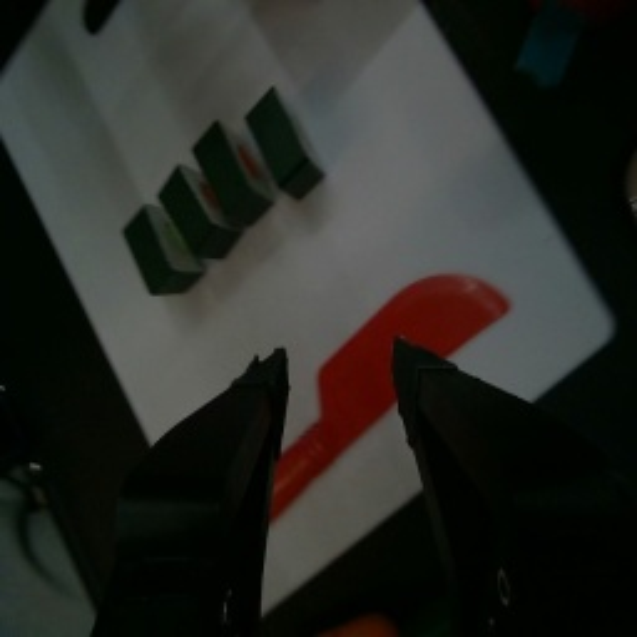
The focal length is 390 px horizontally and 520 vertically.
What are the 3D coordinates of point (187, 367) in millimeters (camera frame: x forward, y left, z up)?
(251, 86, -23)

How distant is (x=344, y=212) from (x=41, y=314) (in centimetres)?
21.4

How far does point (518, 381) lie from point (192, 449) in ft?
0.64

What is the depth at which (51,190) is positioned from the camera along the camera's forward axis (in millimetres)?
253

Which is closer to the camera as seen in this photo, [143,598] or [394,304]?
[143,598]

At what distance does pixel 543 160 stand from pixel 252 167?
0.16 meters

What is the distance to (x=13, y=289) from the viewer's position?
0.26 m

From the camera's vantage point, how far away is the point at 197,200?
219 mm

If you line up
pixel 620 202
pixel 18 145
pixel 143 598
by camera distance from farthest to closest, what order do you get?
pixel 18 145 > pixel 620 202 > pixel 143 598

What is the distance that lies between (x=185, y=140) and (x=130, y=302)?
86 mm

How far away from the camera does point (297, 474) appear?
24.6 cm

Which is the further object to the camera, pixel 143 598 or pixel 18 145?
pixel 18 145

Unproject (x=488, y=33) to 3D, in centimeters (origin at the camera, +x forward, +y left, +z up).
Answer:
(21.0, -9.1, 11.7)

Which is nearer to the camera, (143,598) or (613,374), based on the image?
(143,598)

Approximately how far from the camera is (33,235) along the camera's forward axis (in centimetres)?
26.0

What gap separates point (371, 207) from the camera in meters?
0.23

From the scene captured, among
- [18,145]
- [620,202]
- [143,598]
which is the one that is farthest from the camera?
[18,145]

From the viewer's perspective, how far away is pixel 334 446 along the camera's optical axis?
0.792 feet

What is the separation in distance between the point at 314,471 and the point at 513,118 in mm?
192

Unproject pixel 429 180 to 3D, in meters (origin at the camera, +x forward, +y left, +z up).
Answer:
(0.220, -0.061, 0.059)

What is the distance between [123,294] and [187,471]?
0.21 metres

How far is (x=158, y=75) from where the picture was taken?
0.778 ft

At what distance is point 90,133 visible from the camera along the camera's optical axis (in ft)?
0.81
